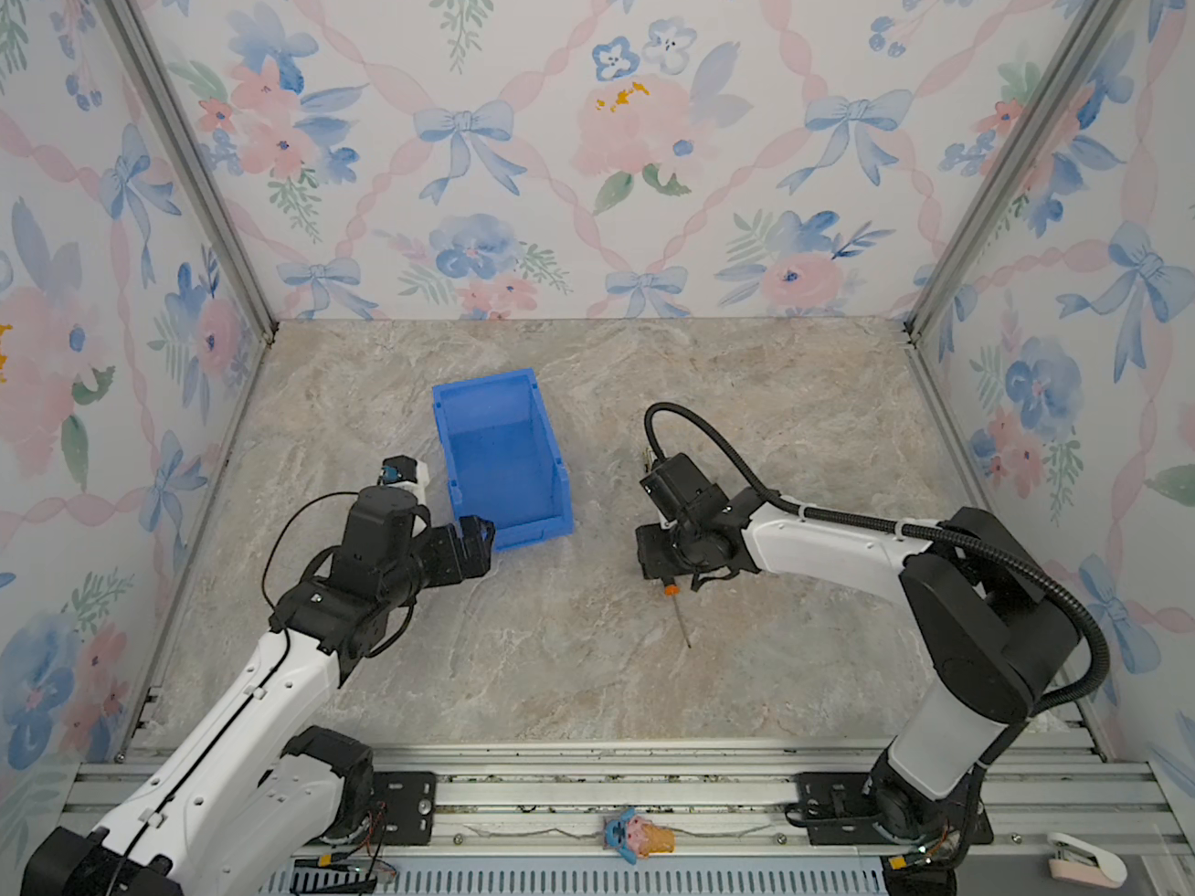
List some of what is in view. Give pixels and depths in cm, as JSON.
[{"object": "ice cream cone toy", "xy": [635, 838], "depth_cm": 71.1}, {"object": "white pink stapler", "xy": [1072, 859], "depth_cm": 70.9}]
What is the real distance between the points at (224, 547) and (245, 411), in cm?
28.2
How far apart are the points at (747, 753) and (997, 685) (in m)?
0.425
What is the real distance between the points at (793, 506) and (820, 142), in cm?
61.9
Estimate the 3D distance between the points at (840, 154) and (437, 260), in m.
0.652
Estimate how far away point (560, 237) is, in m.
1.119
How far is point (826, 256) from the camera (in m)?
1.154
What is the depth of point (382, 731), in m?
0.812
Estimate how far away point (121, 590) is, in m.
0.856
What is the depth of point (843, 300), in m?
1.223
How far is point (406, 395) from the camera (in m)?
1.126
